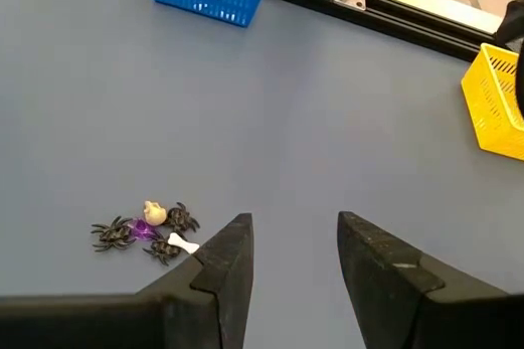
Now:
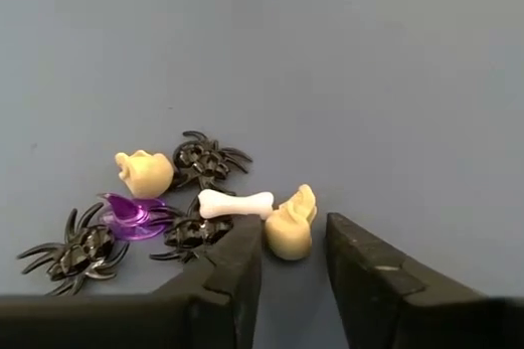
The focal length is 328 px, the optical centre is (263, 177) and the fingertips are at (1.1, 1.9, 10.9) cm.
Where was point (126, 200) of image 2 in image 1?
[142, 221]
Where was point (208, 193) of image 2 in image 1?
[174, 234]
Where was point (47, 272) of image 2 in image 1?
[99, 236]
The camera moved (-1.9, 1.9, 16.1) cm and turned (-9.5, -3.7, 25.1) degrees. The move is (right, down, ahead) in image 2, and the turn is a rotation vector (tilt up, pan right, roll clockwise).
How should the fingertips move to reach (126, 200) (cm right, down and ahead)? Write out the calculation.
Match in image 1: (142, 221)
Lens distortion: small
Corrected for the turn = (142, 221) rotated by (9.5, 3.7, -25.1) degrees = (184, 208)
Disparity in x = 184 - 126 = 58 px
Pixels from centre = 184 - 263 = -79 px
Depth = (focal length * move right - pixels from centre * move ahead) / disparity = (328 * (-1.9) - (-79) * 16.1) / 58 = (-623.2 - (-1271.9)) / 58 = 648.7 / 58 = 11.2 cm
Right of the camera = (x - centre x) * depth / focal length = (126 - 263) * 11.2 / 328 = -4.7 cm
Down from the camera = (y - centre y) * depth / focal length = (200 - 177) * 11.2 / 328 = 0.8 cm
Offset = (right, down, depth) - fingertips = (-4.7, 0.8, 11.2) - (1.1, 1.9, 10.9) = (-5.8, -1.1, 0.3) cm
Would closing now pinch that exact spot? no
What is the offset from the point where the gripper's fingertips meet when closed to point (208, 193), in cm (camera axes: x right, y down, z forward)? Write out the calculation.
Match in image 1: (174, 234)
Lens distortion: small, but the parallax is too slight for a reliable depth
Estimated depth ~ 11.0 cm
Right of the camera = (x - centre x) * depth / focal length = (208 - 263) * 11.0 / 328 = -1.8 cm
Down from the camera = (y - centre y) * depth / focal length = (193 - 177) * 11.0 / 328 = 0.5 cm
Offset = (right, down, depth) - fingertips = (-1.8, 0.5, 11.0) - (1.1, 1.9, 10.9) = (-2.9, -1.4, 0.1) cm
Would closing now pinch that exact spot? maybe
